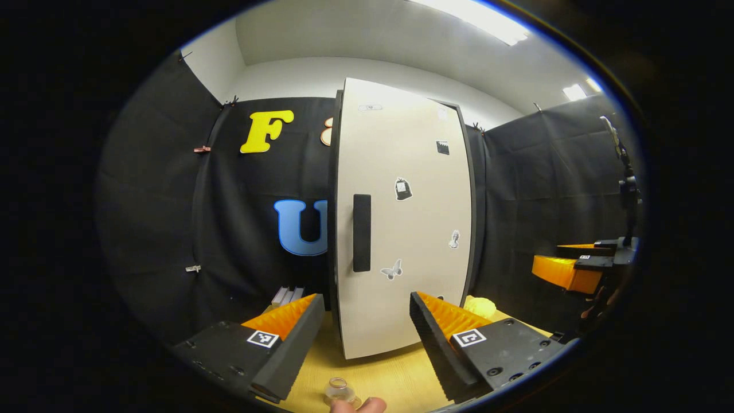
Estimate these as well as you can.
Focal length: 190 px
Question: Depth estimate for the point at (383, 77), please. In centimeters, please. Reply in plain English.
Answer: Judging by eye, the point at (383, 77) is 98.6 centimetres from the camera.

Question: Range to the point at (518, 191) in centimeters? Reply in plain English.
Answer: The z-distance from the camera to the point at (518, 191) is 82.1 centimetres.

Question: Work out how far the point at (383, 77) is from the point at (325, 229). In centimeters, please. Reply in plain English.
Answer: The real-world distance between the point at (383, 77) and the point at (325, 229) is approximately 123.3 centimetres.

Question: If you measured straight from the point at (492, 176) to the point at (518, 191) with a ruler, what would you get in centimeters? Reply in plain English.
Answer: The distance from the point at (492, 176) to the point at (518, 191) is 28.8 centimetres.

